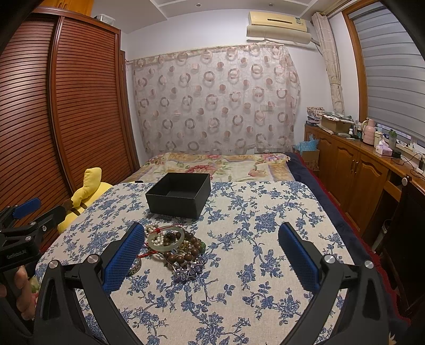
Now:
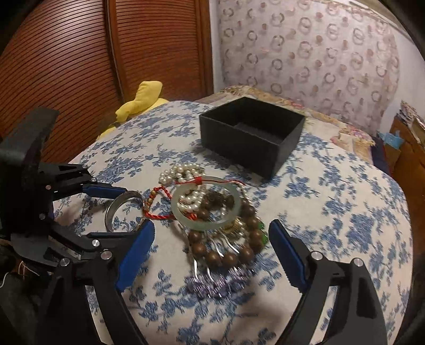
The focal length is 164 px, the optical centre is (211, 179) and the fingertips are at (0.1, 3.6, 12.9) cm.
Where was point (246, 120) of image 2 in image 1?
[173, 188]
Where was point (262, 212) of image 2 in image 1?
[197, 235]
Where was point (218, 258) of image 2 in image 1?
[182, 258]
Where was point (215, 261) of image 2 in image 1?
[181, 260]
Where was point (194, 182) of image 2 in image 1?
[155, 231]
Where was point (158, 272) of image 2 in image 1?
[156, 281]
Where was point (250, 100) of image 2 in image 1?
[172, 174]
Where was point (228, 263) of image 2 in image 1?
[188, 258]
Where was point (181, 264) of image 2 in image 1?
[166, 272]
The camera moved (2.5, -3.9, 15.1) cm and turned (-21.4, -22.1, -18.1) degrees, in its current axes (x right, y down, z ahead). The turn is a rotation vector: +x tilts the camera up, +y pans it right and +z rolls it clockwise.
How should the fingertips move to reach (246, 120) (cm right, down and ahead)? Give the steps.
In image 1: (173, 188)
Lens distortion: small
With the camera's turn undone = (173, 188) rotated by (21.4, 22.1, 18.1) degrees = (246, 123)
Shift in y = 123 - 120 = 3 px, too small to triangulate
Depth by eye: about 31.4 cm
Right of the camera: about 7.2 cm
Down from the camera: about -12.0 cm
Offset = (right, down, depth) - fingertips = (7.2, -12.0, 31.4) - (0.1, 3.6, 12.9) = (7.1, -15.6, 18.5) cm
Would the fingertips close on that exact spot? no
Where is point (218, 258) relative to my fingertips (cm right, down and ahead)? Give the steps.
In image 1: (182, 258)
Lens distortion: small
With the camera's turn undone = (182, 258) rotated by (21.4, 22.1, 18.1) degrees = (234, 189)
Shift in y = 189 - 258 = -69 px
Pixels from centre = 189 - 179 = 10 px
Depth = (focal length * move down - pixels from centre * move ahead) / shift = (164 * (-3.9) - 10 * 15.1) / (-69) = (-639.6 - 151) / (-69) = -790.6 / (-69) = 11.5 cm
Right of the camera: about 0.5 cm
Down from the camera: about 6.0 cm
Offset = (right, down, depth) - fingertips = (0.5, 6.0, 11.5) - (0.1, 3.6, 12.9) = (0.4, 2.4, -1.4) cm
Would the fingertips close on that exact spot? no
